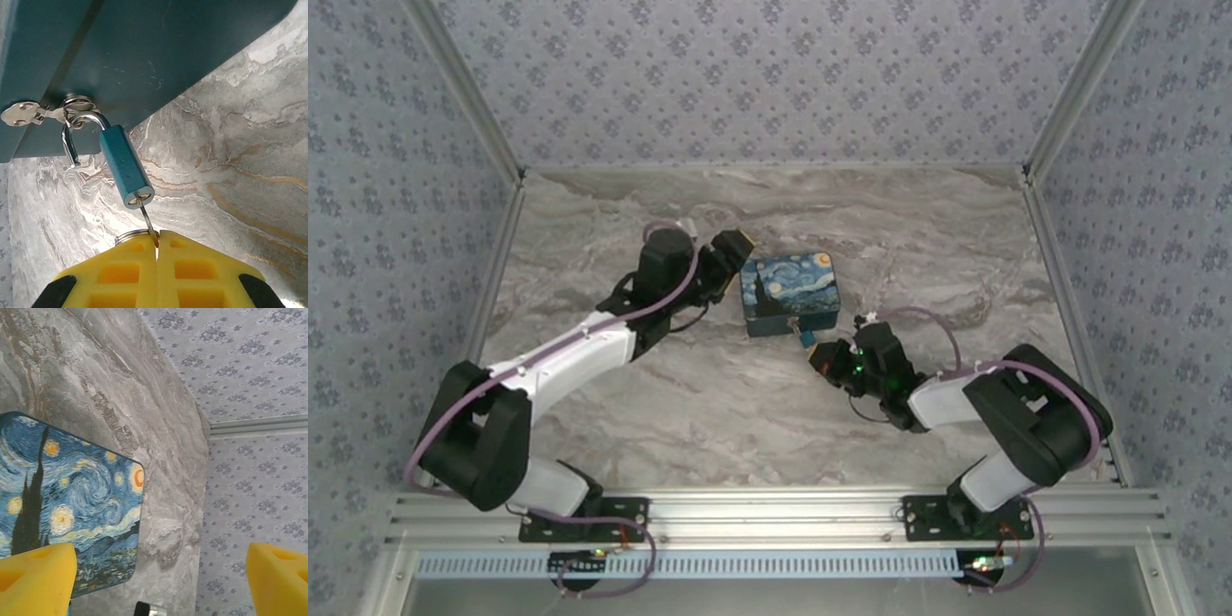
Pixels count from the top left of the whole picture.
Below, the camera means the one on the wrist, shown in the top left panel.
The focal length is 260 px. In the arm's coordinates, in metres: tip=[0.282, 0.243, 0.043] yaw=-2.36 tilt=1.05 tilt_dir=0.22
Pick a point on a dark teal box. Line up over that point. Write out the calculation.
Dark teal box: at (159, 39)
Spot straight below the gripper: (212, 232)
Error right in the image ≈ 0.012 m, after correcting for the viewing angle (in raw pixels, the point is left of the landing spot)
Error up in the image ≈ 0.068 m
Image right, in the arm's axes = (cos(yaw), sin(yaw)) = (cos(-2.36), sin(-2.36)) = (-0.710, -0.704)
Image up, in the arm's axes = (-sin(yaw), cos(yaw)) = (0.704, -0.710)
Move = error right × image right + error up × image up = 0.012 × (-0.710, -0.704) + 0.068 × (0.704, -0.710) = (0.039, -0.057) m
New position = tip + move = (0.282, 0.243) + (0.039, -0.057) = (0.321, 0.186) m
Length of the move = √(0.039² + (-0.057)²) = 0.069 m
Lined up before moving (within 0.02 m)? 0.069 ≥ 0.02, so no
